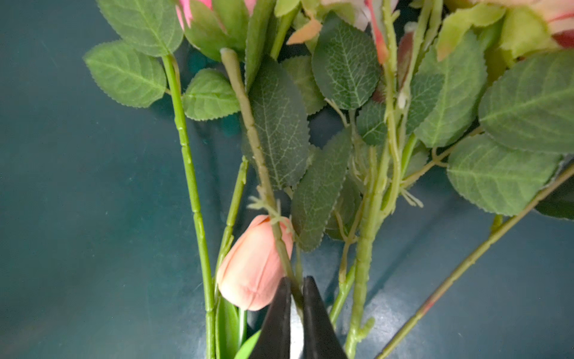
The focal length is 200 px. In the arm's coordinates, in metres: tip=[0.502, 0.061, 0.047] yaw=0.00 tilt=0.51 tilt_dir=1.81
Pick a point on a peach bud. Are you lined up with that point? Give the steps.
Peach bud: pixel (254, 264)
Where the gripper would land: (292, 291)
Gap right in the picture ≈ -0.019 m
Gap up in the picture ≈ 0.010 m
Picture right, in the arm's axes = (cos(yaw), sin(yaw)) = (cos(0.00), sin(0.00)) = (1.000, 0.000)
Picture up, in the arm's axes = (-sin(yaw), cos(yaw)) = (0.000, 1.000)
Move = gap right · picture right + gap up · picture up = -0.019 · (1.000, 0.000) + 0.010 · (0.000, 1.000) = (-0.019, 0.010) m
Goal = tip + move = (0.502, 0.061) + (-0.019, 0.010) = (0.483, 0.071) m
Length of the move = √((-0.019)² + 0.010²) = 0.021 m
Lined up (within 0.02 m)? 0.021 ≥ 0.02, so no
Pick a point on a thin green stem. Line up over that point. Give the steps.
Thin green stem: pixel (258, 155)
Where the gripper would land: (292, 291)
Gap right in the picture ≈ -0.019 m
Gap up in the picture ≈ 0.061 m
Picture right, in the arm's axes = (cos(yaw), sin(yaw)) = (cos(0.00), sin(0.00)) = (1.000, 0.000)
Picture up, in the arm's axes = (-sin(yaw), cos(yaw)) = (0.000, 1.000)
Move = gap right · picture right + gap up · picture up = -0.019 · (1.000, 0.000) + 0.061 · (0.000, 1.000) = (-0.019, 0.061) m
Goal = tip + move = (0.502, 0.061) + (-0.019, 0.061) = (0.483, 0.122) m
Length of the move = √((-0.019)² + 0.061²) = 0.064 m
Lined up before moving (within 0.02 m)? 0.064 ≥ 0.02, so no
